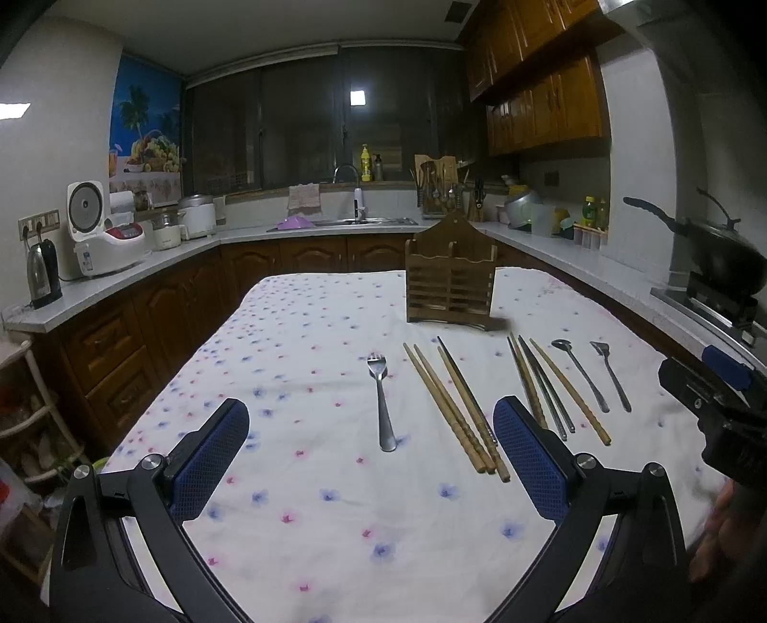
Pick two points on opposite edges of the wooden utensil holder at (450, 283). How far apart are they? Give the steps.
Actual span: about 14.5 cm
Edges: (405, 273), (495, 271)
Span in pixels = sqrt((495 - 405)^2 + (273 - 271)^2) = 90 px
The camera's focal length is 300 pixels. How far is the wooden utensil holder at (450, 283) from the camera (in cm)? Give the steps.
Distance from the camera = focal length * actual span / span in pixels = 300 * 14.5 / 90 = 48.3 cm
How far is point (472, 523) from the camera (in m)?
0.169
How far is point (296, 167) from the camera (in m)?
1.944
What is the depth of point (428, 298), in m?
0.479
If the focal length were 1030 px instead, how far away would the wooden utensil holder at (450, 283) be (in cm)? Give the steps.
Distance from the camera = focal length * actual span / span in pixels = 1030 * 14.5 / 90 = 165.9 cm
